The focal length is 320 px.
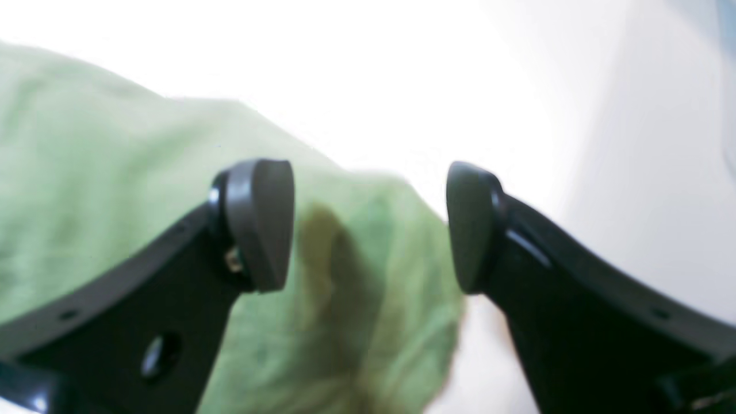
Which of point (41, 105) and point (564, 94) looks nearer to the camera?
point (41, 105)

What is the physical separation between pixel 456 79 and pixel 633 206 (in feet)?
0.472

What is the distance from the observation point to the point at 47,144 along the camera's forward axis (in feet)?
0.477

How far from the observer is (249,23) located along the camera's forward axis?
18.2 cm

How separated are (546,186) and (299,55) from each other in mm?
170

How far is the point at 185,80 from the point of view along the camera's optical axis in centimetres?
17.4

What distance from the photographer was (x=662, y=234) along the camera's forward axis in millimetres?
207

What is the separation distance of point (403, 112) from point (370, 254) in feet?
0.284

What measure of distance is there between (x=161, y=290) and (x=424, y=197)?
0.143 metres

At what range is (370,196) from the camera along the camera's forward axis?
0.564ft

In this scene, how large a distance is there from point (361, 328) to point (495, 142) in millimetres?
136

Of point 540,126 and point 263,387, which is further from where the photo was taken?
point 540,126

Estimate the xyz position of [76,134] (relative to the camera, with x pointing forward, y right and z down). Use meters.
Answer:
(0.148, -0.140, -0.035)

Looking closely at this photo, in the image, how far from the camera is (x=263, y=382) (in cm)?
14.8

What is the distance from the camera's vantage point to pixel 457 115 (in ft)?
0.636

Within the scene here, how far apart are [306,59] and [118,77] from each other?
9.9 cm

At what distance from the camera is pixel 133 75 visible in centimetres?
16.9

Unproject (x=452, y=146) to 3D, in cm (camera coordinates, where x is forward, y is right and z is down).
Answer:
(19.1, 5.1, -3.7)

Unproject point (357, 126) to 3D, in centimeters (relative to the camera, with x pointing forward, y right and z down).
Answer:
(18.4, -0.7, -4.7)

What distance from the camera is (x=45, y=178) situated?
142 millimetres
